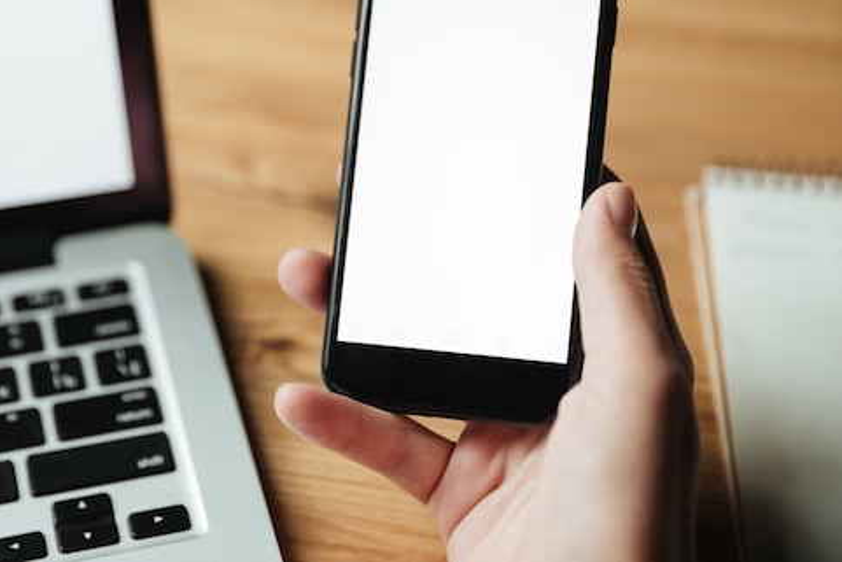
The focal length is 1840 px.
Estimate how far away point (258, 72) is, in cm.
63.4
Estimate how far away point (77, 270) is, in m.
0.537
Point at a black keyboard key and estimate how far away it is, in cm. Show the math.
Position in the image: (100, 464)
Opposite edges: (28, 477), (170, 452)
Apparent size = sqrt((170 - 28)^2 + (477 - 452)^2) = 144 px
Physical size: about 3.8 cm
Distance from the camera = focal length * physical size / apparent size = 1840 * 3.8 / 144 = 48.6 cm
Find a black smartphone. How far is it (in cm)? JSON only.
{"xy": [470, 153], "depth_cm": 49.1}
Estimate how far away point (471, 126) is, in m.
0.491
